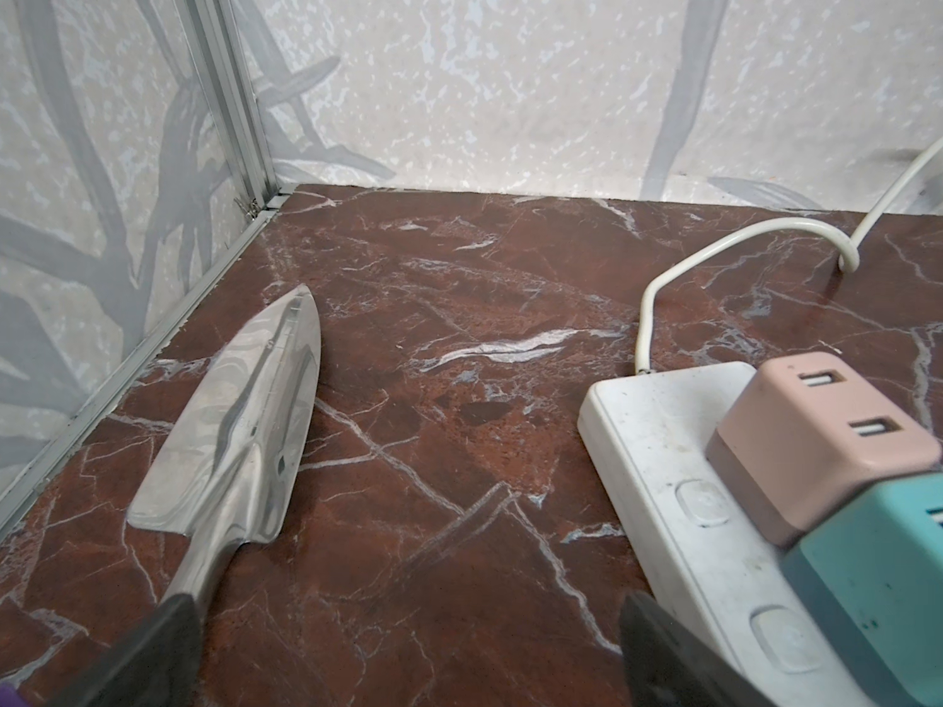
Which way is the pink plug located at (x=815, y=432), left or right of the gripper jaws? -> From what I can see, right.
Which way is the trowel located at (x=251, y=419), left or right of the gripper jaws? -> From what I can see, left.
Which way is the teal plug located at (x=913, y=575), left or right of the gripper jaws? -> From what I can see, right.
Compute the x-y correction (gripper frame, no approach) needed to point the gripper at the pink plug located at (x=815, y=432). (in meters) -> Move the gripper 0.114 meters right and 0.021 meters up.
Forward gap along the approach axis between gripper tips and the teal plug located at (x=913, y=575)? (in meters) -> That'd be 0.006 meters.
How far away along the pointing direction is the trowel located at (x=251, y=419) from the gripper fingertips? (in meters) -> 0.112 meters.
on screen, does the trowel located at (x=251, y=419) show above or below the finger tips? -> The trowel located at (x=251, y=419) appears above the finger tips in the 2D image.
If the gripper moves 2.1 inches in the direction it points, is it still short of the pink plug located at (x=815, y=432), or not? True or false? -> false
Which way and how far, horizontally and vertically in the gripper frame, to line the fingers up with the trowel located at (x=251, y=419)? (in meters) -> To line the gripper up with the trowel located at (x=251, y=419) in its own frame, it should move 0.076 meters left and 0.023 meters down.
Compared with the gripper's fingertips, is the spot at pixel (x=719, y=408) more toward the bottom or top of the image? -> The spot at pixel (x=719, y=408) is closer to the top edge than the gripper's fingertips.
